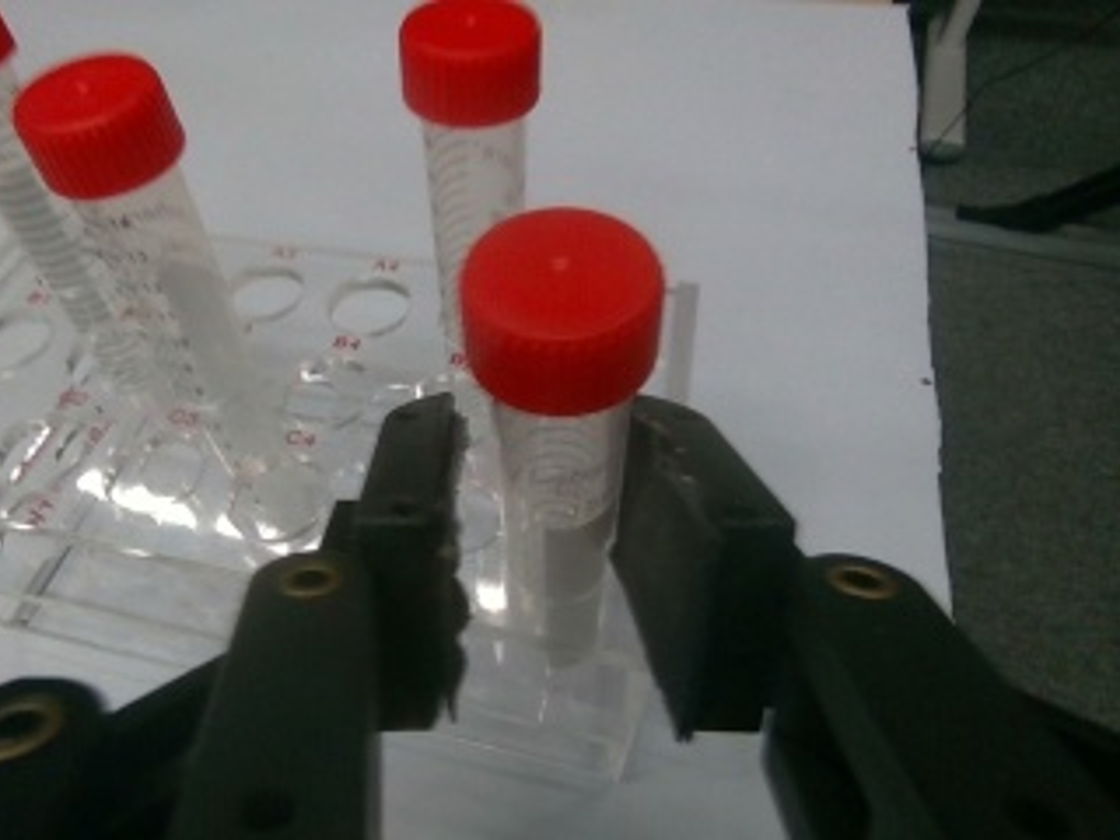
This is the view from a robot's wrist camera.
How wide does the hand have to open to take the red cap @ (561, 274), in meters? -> Roughly 0.016 m.
